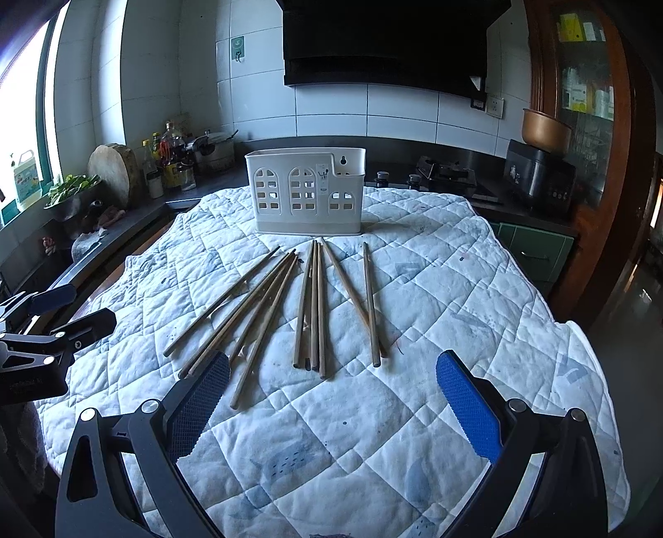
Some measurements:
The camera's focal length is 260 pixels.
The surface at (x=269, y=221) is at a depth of 16.8 inches.
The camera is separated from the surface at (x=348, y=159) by 15.8 inches.
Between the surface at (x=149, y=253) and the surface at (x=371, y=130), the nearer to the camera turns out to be the surface at (x=149, y=253).
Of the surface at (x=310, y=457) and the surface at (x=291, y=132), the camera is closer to the surface at (x=310, y=457).
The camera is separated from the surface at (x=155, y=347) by 9.3 inches.
